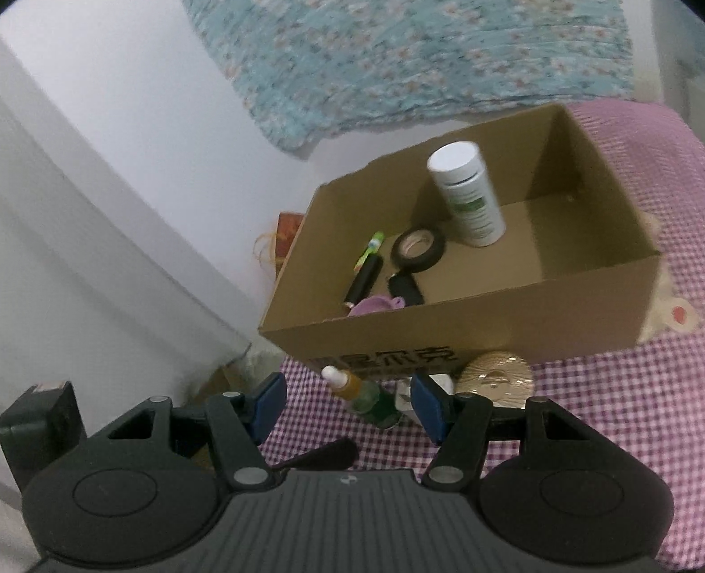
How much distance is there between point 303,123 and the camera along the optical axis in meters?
1.011

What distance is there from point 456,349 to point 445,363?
0.027 m

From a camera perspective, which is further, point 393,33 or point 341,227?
point 393,33

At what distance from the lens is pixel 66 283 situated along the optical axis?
0.746 m

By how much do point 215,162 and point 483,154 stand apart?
0.784 metres

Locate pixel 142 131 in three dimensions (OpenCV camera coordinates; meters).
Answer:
(-0.529, -0.399, 0.662)

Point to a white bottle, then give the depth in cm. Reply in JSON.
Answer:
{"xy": [468, 196], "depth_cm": 28.4}

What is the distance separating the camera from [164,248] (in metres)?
0.824

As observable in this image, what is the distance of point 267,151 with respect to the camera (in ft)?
3.351

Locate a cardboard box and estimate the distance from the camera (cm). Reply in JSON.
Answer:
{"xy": [486, 325], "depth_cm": 20.0}

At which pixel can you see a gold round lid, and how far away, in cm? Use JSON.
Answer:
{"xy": [497, 381], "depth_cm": 20.2}

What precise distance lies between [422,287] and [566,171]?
0.205 m

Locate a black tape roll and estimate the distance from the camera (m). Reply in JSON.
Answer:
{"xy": [418, 249], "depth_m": 0.374}

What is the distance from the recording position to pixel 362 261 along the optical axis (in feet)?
1.310

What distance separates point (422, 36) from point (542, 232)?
27.99 inches

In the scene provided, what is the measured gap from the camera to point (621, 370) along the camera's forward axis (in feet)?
0.596

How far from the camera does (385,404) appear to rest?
24.2 centimetres

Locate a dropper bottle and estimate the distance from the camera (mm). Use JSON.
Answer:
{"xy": [360, 392], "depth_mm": 231}

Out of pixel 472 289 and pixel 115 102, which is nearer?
pixel 472 289

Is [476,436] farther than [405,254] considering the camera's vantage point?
No

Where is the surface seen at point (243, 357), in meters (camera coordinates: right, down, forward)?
(-0.419, 0.270, 1.217)

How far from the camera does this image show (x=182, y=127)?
761 mm
